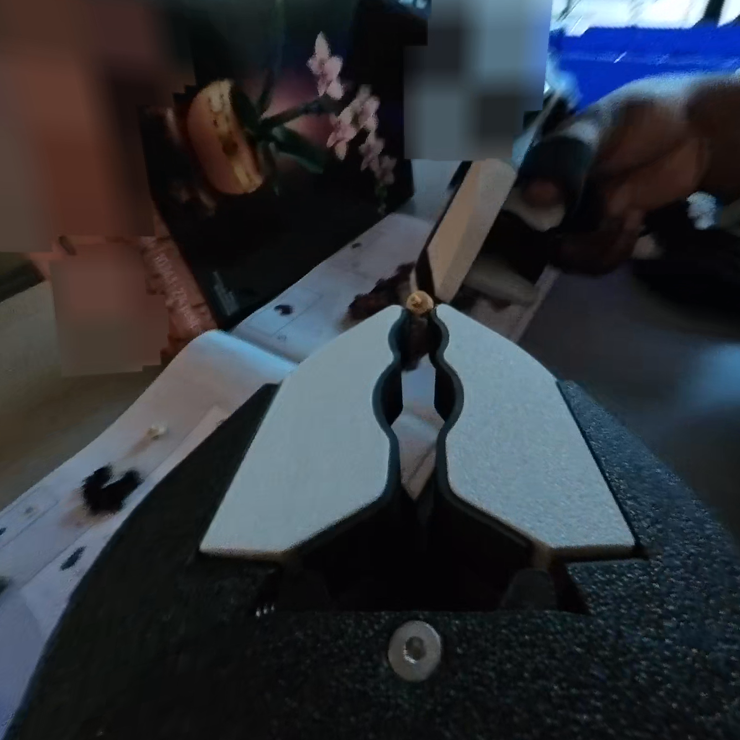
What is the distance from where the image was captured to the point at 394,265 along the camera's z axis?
350mm

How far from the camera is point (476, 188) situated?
15.0 cm

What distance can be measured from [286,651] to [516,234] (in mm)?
168

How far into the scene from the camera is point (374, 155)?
36.0 cm

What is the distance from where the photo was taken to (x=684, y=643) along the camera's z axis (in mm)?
52

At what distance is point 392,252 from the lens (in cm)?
36.4

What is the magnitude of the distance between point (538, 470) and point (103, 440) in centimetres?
26.2

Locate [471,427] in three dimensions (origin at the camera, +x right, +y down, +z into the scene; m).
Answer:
(0.020, 0.010, 0.083)

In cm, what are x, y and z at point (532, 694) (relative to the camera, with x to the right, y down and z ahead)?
(1.7, 3.3, 4.7)

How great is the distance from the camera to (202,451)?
85 millimetres

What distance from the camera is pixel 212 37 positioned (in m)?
0.234

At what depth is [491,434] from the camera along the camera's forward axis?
0.081m

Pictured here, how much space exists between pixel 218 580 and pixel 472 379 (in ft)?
0.190

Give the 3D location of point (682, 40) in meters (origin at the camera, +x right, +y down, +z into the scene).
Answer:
(0.337, -0.356, 0.422)

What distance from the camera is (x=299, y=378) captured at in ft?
0.329
